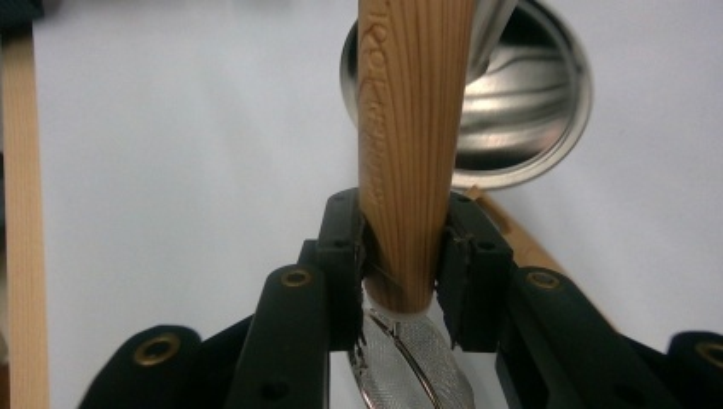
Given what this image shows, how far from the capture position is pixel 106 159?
20.2 cm

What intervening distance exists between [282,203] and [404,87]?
5.26 inches

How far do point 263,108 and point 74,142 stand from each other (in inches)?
4.18

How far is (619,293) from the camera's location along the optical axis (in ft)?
0.603

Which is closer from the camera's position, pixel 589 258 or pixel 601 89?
pixel 589 258

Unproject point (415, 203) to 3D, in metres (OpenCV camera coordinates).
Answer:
(0.012, 0.000, 0.085)

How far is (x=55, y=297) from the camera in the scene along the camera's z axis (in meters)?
0.181

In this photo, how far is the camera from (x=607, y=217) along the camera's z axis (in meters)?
0.195

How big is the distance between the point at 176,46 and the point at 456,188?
7.34 inches

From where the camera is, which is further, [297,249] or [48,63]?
[48,63]

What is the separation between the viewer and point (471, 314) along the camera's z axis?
79 mm

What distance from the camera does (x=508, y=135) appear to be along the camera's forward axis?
0.204 meters

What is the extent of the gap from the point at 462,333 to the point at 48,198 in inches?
8.77

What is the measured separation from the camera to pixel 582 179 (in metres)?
0.202

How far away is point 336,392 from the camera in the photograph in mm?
168

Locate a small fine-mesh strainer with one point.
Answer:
[418, 362]

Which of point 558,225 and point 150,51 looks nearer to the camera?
point 558,225

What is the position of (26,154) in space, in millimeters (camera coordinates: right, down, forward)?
(-191, -28, 211)
